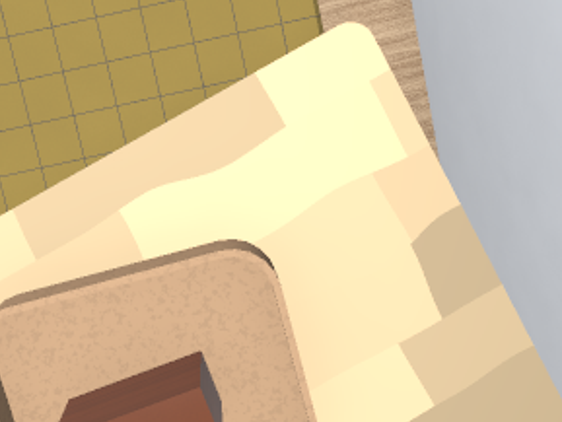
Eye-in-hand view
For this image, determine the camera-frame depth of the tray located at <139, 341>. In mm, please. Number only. 256
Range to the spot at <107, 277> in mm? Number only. 243
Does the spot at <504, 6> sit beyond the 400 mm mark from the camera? yes
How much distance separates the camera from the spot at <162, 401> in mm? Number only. 228
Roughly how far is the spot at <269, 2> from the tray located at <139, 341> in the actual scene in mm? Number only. 131
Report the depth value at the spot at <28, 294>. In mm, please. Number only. 247
